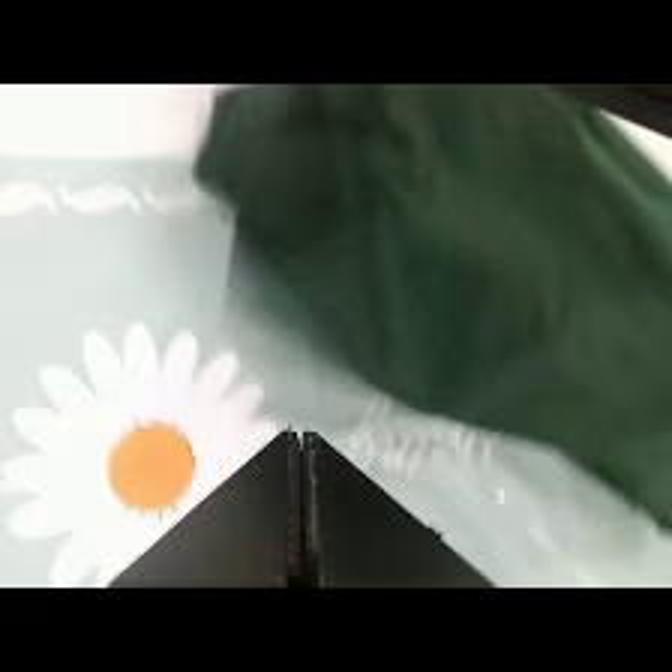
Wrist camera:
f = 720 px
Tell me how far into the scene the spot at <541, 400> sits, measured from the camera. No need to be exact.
Maybe 41 centimeters.

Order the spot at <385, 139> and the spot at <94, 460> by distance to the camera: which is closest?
The closer one is the spot at <94, 460>.

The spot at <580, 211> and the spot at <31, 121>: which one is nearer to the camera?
The nearer one is the spot at <31, 121>.

